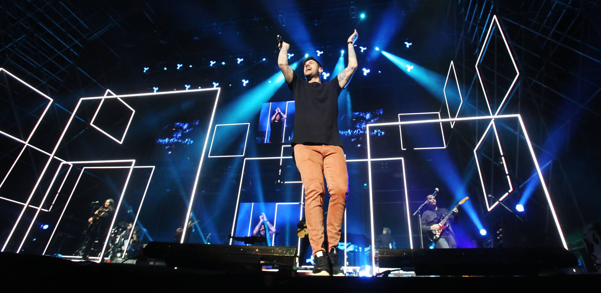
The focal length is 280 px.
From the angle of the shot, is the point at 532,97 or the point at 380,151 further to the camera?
the point at 380,151

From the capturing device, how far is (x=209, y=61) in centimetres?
851

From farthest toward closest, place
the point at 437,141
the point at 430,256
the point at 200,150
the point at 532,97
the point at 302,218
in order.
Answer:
1. the point at 200,150
2. the point at 437,141
3. the point at 302,218
4. the point at 532,97
5. the point at 430,256

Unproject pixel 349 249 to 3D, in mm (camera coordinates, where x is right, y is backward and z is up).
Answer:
(1163, -6680, -2444)

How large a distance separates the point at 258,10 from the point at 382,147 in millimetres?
5381

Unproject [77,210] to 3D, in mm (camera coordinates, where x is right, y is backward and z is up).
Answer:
(-7119, -9016, -2033)

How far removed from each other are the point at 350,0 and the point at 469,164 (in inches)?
201

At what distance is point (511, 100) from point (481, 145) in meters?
1.05

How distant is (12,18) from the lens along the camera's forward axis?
20.7 ft

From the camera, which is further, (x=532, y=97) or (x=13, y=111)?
(x=13, y=111)

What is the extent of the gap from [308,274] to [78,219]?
9400 mm

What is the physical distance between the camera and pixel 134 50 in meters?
7.96

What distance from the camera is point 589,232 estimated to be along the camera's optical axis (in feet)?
7.30

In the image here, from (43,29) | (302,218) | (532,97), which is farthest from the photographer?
(43,29)

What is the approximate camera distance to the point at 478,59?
550 cm

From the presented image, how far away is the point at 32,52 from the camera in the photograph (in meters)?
6.50

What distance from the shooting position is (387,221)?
9336 millimetres

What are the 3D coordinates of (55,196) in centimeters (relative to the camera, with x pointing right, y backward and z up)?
(-679, -782, -137)

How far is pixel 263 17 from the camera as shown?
278 inches

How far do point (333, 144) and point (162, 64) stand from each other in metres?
8.10

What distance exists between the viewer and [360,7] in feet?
21.8

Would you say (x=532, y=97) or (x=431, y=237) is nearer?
(x=532, y=97)

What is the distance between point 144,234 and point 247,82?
6831 mm
